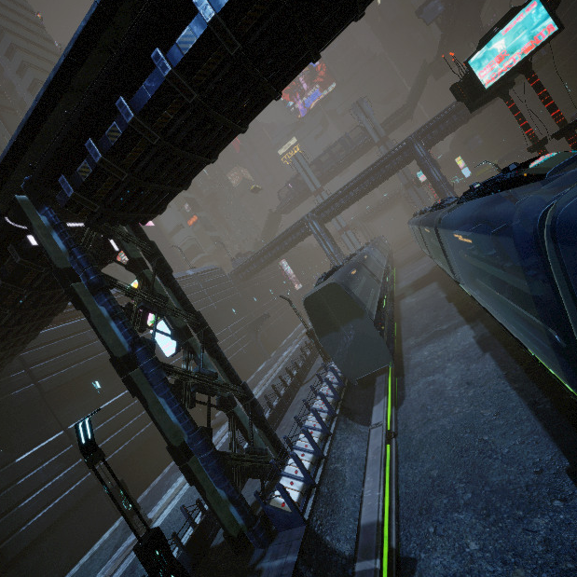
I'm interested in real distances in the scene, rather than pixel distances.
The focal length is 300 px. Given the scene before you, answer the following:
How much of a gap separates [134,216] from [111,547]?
51.4 ft

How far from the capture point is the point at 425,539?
22.9 feet

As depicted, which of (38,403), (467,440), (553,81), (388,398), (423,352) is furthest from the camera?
(553,81)

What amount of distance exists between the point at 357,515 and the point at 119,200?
11134mm

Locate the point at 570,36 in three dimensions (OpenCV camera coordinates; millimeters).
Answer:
(22725, -20292, 23671)

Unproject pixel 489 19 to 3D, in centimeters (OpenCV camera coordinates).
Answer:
(3906, -5216, 5702)

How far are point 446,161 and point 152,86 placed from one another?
270 feet

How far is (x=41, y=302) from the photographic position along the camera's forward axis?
11005 millimetres

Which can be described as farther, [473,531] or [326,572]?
[326,572]

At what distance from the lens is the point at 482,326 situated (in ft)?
47.5

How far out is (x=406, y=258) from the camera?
5291 centimetres

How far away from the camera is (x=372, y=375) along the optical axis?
16.4 m

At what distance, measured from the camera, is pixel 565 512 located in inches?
229

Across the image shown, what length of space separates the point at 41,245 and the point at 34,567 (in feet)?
51.3

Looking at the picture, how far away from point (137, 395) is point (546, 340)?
34.6 ft

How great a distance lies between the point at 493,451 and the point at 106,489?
32.1 ft

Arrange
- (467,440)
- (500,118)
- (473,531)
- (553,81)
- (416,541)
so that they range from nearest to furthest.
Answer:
(473,531) → (416,541) → (467,440) → (553,81) → (500,118)

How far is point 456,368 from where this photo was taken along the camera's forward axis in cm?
1255

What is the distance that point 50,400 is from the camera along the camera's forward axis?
1759 centimetres

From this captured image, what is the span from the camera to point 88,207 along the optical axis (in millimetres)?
8064

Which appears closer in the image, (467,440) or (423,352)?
(467,440)

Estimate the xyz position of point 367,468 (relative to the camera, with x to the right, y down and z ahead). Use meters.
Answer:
(2.45, 5.53, 9.17)

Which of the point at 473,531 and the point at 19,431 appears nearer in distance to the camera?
the point at 473,531
